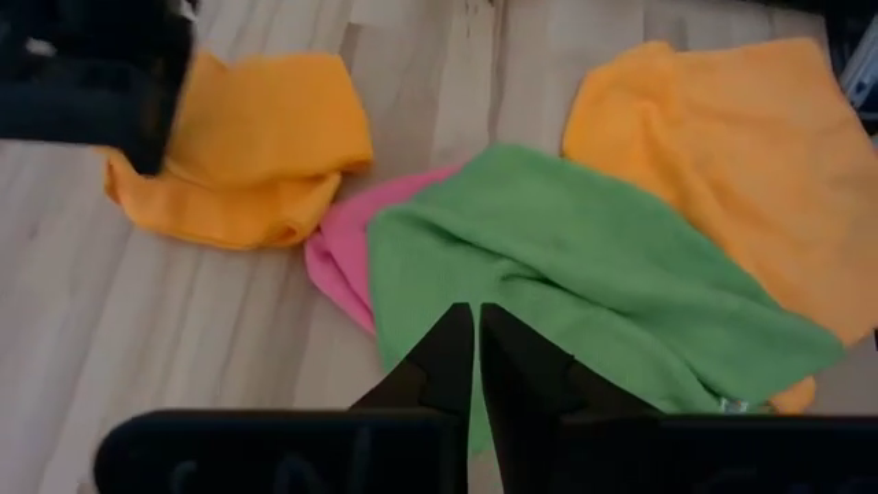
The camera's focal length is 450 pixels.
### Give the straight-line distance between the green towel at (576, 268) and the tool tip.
0.214 metres

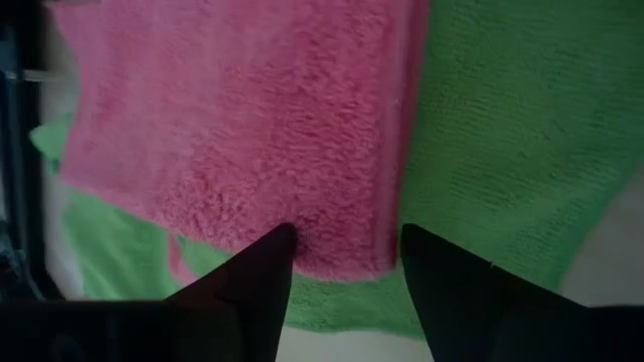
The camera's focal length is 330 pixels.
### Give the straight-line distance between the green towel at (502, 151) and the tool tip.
0.057 metres

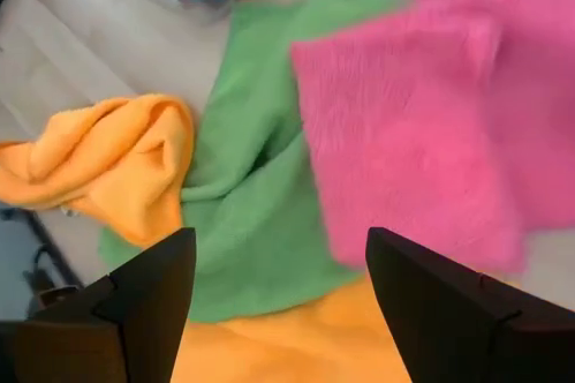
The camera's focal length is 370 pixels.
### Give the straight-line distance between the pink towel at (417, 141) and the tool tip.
0.151 metres

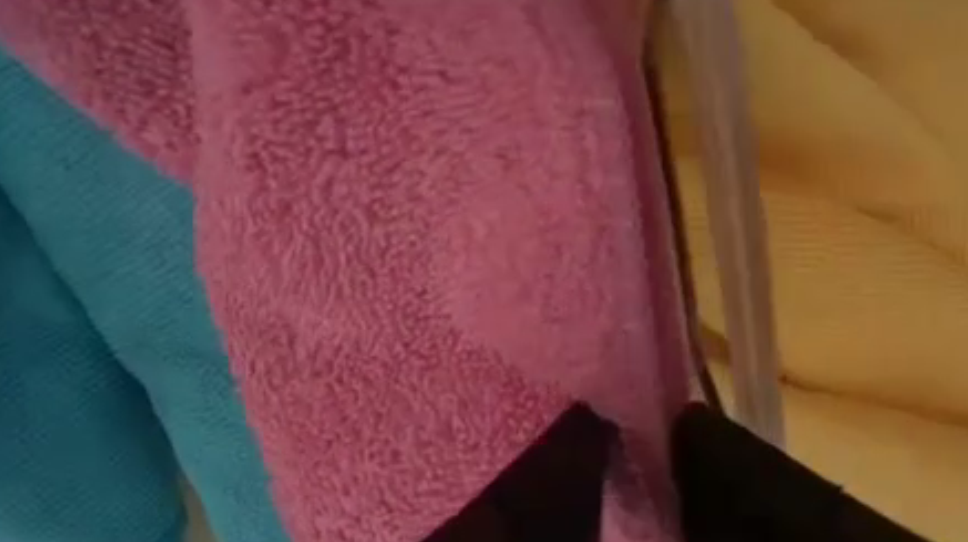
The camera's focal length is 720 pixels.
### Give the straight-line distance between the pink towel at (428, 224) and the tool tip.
0.047 metres

